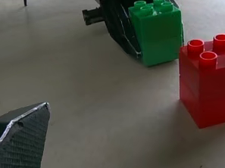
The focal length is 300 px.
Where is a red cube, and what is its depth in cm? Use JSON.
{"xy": [217, 82], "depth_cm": 15.7}
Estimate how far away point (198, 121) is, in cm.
17.1
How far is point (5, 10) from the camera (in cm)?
37.7
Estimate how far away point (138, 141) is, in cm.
16.8
